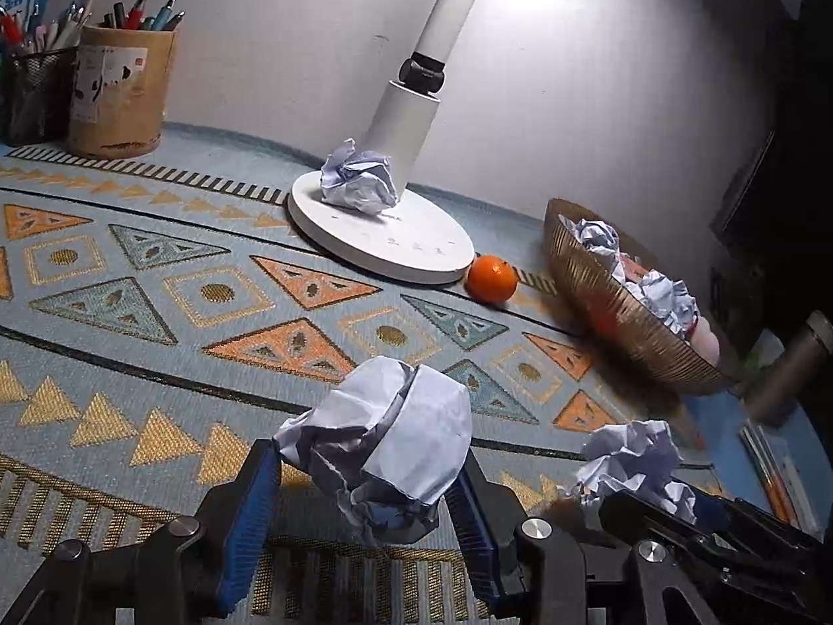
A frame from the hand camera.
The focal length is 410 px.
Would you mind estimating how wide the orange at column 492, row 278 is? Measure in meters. ~0.037 meters
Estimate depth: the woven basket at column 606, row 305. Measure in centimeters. ~26.0 centimeters
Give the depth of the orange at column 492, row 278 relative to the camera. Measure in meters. ~0.282 meters
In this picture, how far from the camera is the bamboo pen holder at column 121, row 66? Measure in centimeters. ~22.7 centimeters
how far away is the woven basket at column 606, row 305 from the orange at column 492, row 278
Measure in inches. ~3.6 inches
